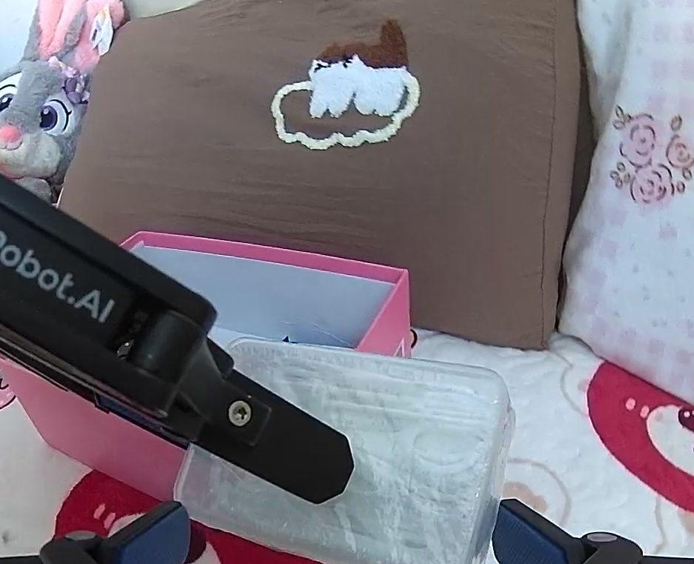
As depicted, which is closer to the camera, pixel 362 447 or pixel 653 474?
pixel 362 447

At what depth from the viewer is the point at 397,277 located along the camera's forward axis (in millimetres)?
432

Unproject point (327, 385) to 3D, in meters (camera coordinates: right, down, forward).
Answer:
(-0.005, 0.026, 0.141)

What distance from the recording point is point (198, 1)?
0.67 m

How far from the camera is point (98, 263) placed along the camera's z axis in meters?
0.07

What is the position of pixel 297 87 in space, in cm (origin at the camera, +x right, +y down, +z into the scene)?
(-4.6, -18.8, 50.8)

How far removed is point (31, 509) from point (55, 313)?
1.382ft

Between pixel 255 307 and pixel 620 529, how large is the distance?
1.226ft

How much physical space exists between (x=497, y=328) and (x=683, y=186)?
0.706 feet

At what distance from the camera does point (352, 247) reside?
0.51 m

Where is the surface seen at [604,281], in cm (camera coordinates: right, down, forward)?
(21.9, -0.8, 43.9)

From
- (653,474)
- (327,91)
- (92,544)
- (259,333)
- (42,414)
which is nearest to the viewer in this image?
(92,544)

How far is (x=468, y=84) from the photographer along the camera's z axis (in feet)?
1.41

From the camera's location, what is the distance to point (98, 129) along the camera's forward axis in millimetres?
658

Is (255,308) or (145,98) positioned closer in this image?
(255,308)

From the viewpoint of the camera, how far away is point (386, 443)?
0.414 ft

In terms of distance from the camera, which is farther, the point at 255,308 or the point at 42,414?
the point at 255,308

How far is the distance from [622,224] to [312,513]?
392mm

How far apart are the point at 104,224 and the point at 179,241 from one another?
0.553 feet

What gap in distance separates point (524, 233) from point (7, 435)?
0.52 meters

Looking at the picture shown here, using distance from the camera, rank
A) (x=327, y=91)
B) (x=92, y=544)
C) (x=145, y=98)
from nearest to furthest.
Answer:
(x=92, y=544) → (x=327, y=91) → (x=145, y=98)

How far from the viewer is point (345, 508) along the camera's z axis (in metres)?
0.12

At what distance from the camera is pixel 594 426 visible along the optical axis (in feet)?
1.36
